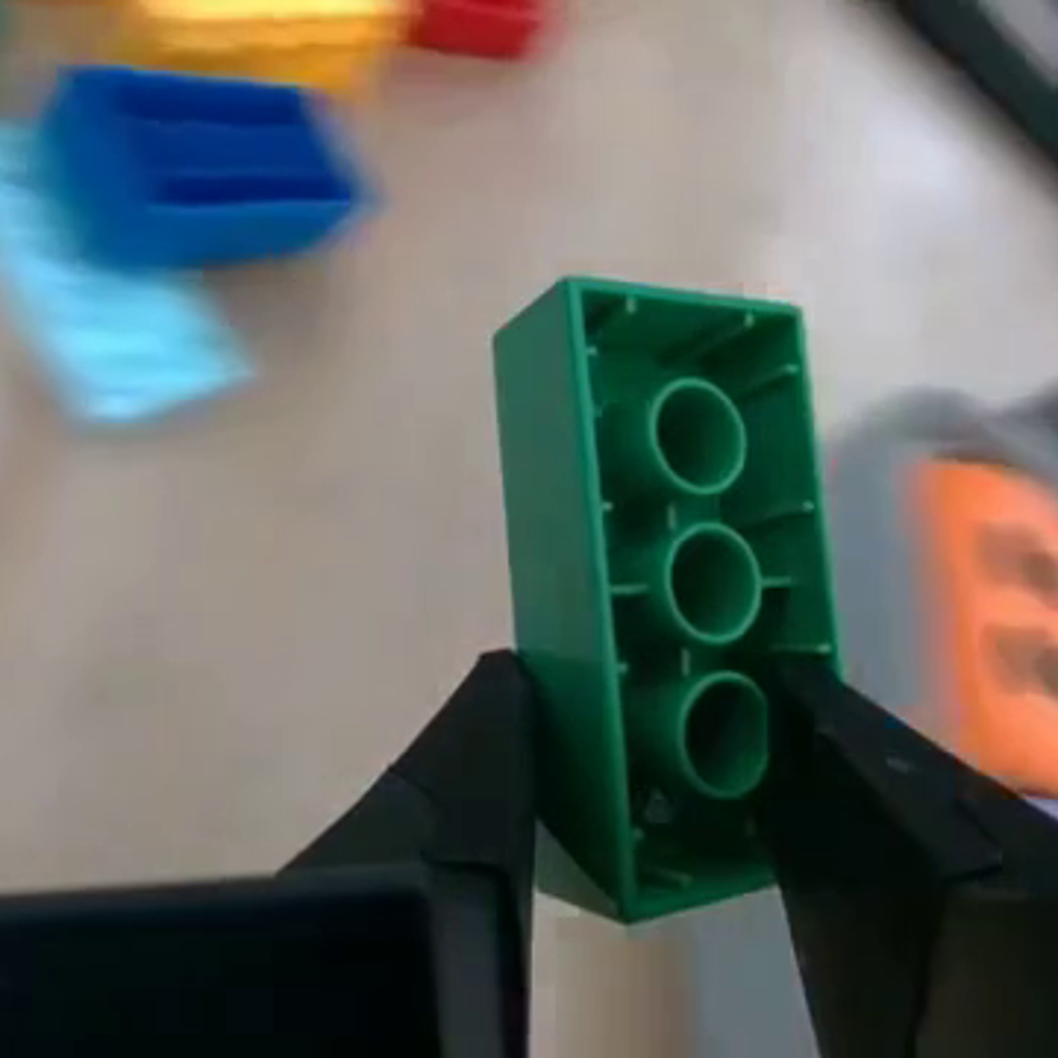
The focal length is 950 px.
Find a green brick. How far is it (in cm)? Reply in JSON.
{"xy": [656, 430], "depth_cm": 10.4}
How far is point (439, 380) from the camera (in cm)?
24.4
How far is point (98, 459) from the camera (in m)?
0.19
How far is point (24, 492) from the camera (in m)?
0.18
